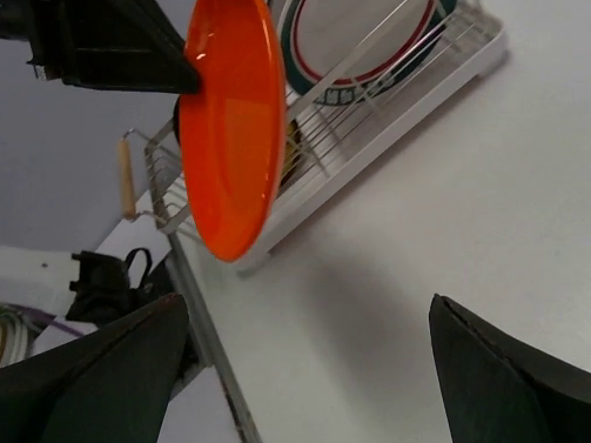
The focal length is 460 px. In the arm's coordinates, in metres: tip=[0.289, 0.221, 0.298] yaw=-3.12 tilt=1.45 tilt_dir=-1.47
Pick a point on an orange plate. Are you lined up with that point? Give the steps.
Orange plate: pixel (232, 122)
Spot straight below the gripper: (522, 432)
Gap right in the picture ≈ -0.079 m
Gap up in the picture ≈ 0.147 m
Picture right, in the arm's axes = (cos(yaw), sin(yaw)) = (cos(-3.12), sin(-3.12)) = (-1.000, -0.022)
Picture up, in the arm's axes = (-sin(yaw), cos(yaw)) = (0.022, -1.000)
Move = gap right × picture right + gap up × picture up = -0.079 × (-1.000, -0.022) + 0.147 × (0.022, -1.000) = (0.082, -0.145) m
Target = tip + move = (0.289, 0.221) + (0.082, -0.145) = (0.371, 0.076) m
Distance to move = √(0.082² + (-0.145)²) = 0.167 m
Lined up (within 0.02 m)? 0.167 ≥ 0.02, so no
